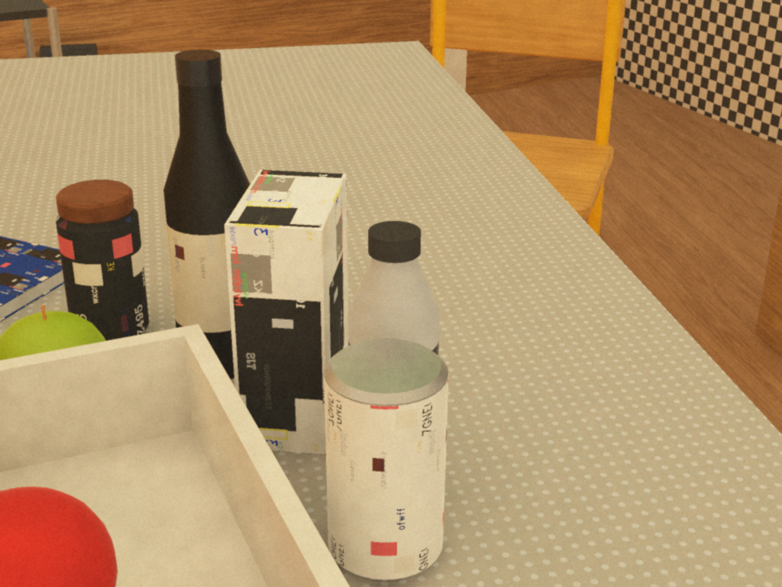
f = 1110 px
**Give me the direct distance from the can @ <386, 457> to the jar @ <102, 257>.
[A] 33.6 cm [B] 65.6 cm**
A

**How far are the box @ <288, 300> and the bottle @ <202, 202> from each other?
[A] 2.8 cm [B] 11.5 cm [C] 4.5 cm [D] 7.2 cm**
B

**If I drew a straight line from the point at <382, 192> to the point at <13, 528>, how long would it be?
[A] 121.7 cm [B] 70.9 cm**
B

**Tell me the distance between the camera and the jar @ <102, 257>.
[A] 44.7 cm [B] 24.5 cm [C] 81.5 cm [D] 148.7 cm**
C

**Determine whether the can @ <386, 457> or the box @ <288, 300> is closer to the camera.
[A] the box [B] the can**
B

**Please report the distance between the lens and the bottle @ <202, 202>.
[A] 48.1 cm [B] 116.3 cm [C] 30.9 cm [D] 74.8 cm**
D

